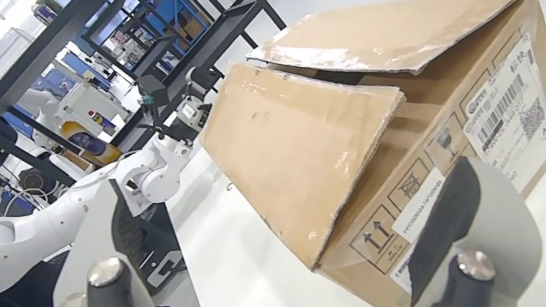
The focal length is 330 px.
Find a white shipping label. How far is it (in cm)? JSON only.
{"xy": [410, 224], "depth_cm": 23.0}
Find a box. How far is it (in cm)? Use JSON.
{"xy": [343, 125], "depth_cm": 22.2}
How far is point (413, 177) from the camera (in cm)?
21.7
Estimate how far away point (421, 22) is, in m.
0.26
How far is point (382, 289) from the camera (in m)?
0.24
